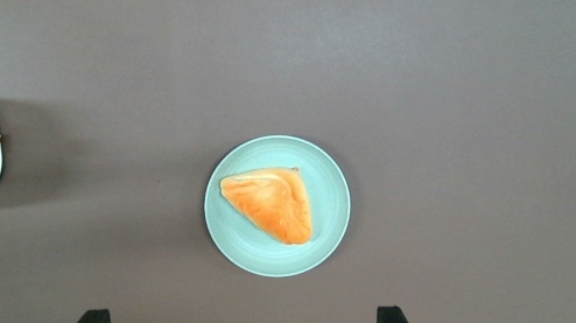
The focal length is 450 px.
[INFO] width (the green plate at pixel column 320, row 215): 0.199 metres.
